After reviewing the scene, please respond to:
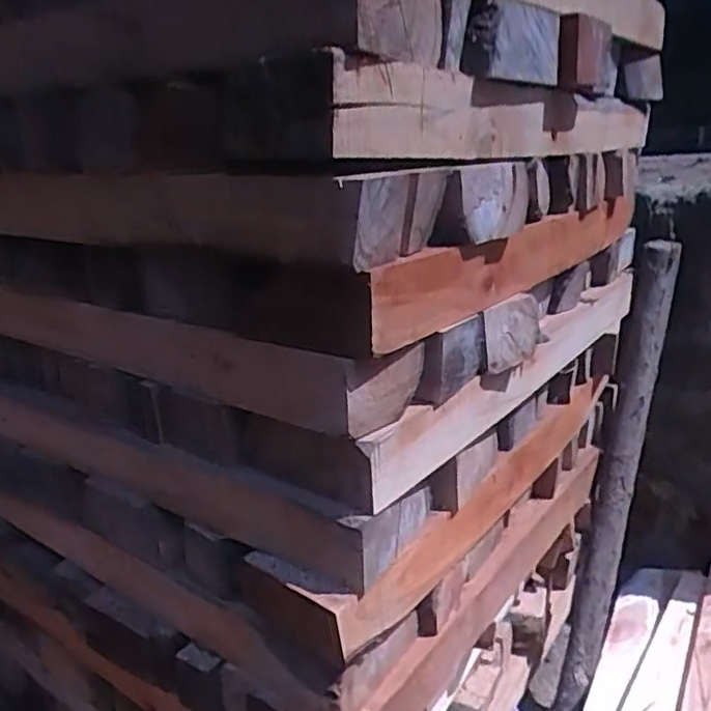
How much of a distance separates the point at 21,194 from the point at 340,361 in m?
0.64

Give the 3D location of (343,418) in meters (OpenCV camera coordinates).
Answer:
(-0.013, 0.068, 0.712)

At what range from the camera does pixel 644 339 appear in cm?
159.8

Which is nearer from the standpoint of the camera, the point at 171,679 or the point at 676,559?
the point at 171,679

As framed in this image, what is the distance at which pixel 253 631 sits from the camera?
88.0cm

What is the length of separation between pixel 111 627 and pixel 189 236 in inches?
26.28

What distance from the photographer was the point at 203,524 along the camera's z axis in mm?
908

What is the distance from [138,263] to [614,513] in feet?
3.88

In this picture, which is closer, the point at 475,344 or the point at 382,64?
the point at 382,64

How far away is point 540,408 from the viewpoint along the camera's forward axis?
4.053 ft

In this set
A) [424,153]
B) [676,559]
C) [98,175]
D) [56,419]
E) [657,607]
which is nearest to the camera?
[424,153]

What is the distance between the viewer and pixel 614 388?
1647 millimetres

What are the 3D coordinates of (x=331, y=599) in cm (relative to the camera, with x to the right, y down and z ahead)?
(-2.8, 27.9, 75.1)

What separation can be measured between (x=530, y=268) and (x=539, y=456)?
383 mm

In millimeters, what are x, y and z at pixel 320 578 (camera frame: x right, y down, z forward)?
(-41, 266, 783)

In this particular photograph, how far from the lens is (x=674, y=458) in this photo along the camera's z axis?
1.78m

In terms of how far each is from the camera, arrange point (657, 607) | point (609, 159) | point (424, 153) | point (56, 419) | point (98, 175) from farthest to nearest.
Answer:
point (657, 607) → point (609, 159) → point (56, 419) → point (98, 175) → point (424, 153)

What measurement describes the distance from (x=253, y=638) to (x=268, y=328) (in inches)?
17.04

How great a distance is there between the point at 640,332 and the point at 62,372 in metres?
1.29

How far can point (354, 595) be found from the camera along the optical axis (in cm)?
75.7

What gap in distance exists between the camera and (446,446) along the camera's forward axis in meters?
0.86

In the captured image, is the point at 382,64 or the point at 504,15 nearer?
the point at 382,64

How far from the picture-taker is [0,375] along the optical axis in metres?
1.22
